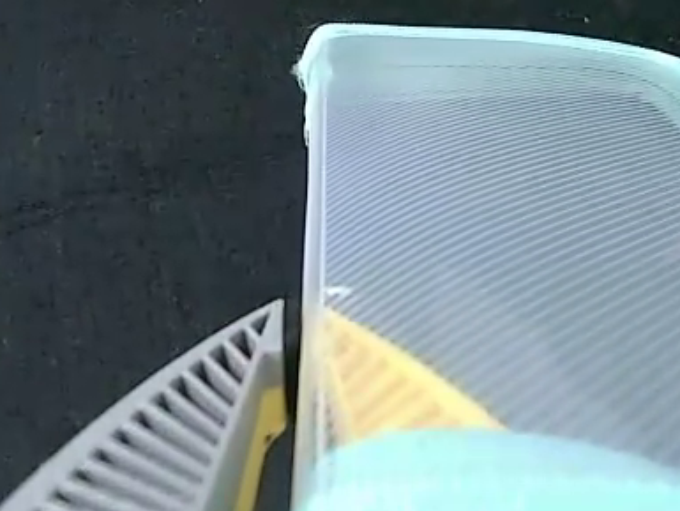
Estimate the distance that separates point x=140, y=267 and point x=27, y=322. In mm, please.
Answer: 43 millimetres.
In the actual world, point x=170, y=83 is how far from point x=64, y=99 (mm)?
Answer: 42 millimetres.
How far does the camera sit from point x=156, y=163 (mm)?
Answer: 288 millimetres.
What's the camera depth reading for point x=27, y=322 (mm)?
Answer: 281 millimetres.
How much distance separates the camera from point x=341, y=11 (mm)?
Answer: 292 millimetres.
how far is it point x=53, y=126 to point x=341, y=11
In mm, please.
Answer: 116 millimetres.
